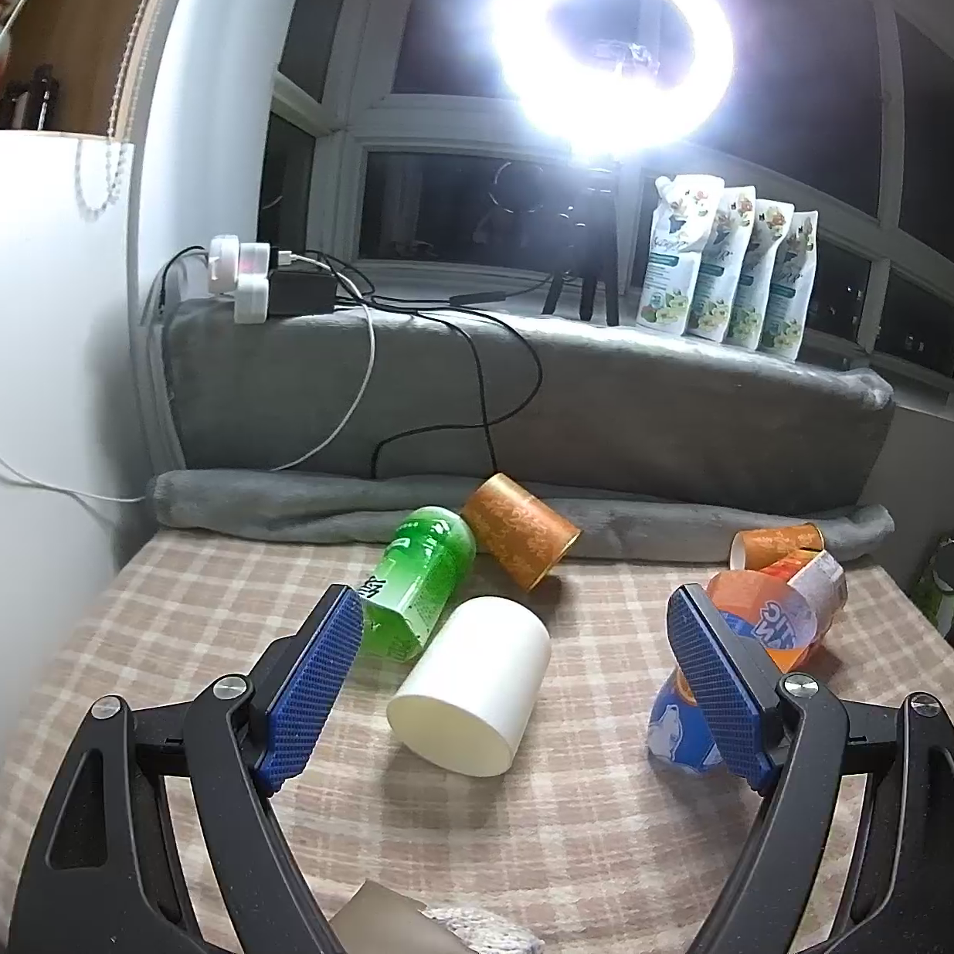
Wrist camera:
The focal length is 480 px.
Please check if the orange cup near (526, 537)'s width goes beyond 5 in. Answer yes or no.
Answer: No
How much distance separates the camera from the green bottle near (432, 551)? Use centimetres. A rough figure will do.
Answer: 34
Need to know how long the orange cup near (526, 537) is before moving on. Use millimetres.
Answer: 84
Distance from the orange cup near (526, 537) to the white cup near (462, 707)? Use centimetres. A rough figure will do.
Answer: 17
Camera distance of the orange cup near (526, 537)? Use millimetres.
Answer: 361
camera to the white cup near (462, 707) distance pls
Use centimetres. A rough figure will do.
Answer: 21
